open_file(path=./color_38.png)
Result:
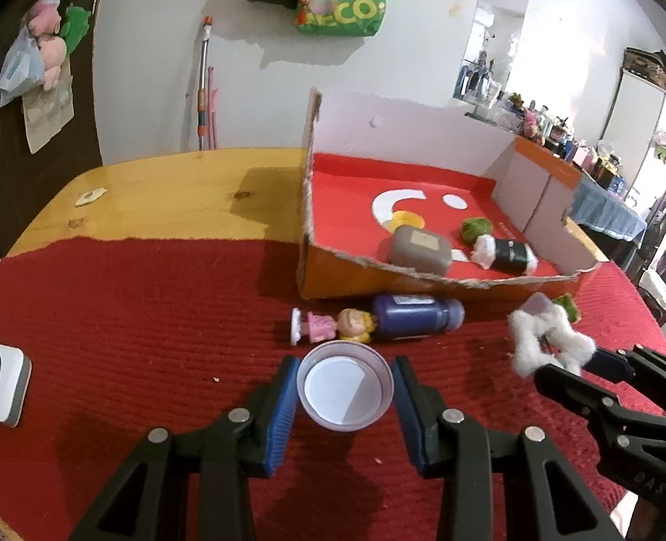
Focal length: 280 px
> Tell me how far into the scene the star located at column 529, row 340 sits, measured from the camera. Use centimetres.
13
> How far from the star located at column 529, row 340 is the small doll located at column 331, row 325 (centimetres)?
12
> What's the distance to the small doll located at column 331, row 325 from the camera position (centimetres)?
16
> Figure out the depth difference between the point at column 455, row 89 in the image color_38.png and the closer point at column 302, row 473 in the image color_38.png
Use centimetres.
98
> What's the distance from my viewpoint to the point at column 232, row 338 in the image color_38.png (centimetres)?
15
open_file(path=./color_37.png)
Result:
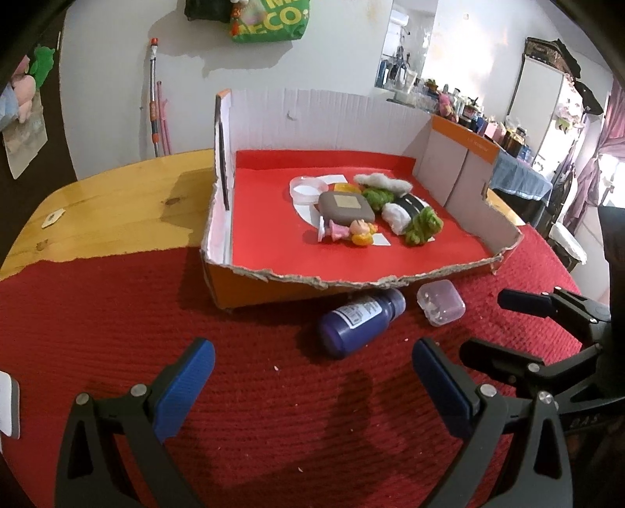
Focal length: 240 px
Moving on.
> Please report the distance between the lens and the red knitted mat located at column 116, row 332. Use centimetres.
12
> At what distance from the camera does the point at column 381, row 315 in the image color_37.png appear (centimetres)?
13
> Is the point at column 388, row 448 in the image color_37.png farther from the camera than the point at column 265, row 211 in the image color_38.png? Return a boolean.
false
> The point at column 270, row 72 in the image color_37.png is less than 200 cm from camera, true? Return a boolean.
true
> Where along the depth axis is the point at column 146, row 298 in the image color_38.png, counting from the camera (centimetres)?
17
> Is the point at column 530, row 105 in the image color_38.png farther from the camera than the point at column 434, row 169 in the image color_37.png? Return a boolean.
true
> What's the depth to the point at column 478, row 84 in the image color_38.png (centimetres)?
107
